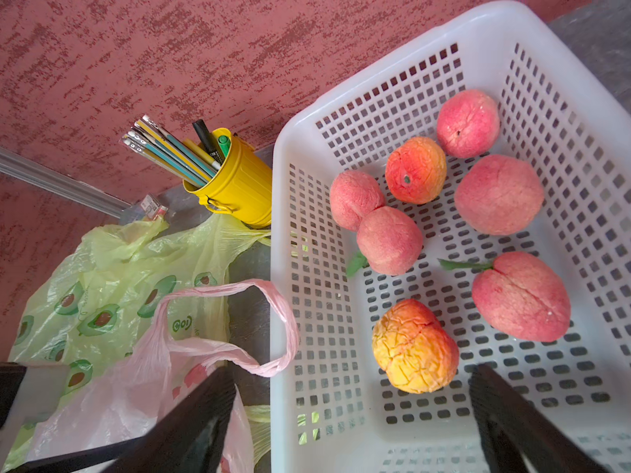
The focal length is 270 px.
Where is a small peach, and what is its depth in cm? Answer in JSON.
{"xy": [356, 196], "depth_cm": 28.1}
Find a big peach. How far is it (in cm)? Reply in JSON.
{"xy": [390, 237], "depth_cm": 24.8}
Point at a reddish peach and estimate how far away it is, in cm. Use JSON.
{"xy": [469, 117], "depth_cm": 25.8}
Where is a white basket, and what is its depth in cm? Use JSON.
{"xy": [629, 383], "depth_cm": 18.1}
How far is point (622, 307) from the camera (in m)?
0.181
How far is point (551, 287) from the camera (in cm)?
18.5
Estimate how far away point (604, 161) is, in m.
0.167
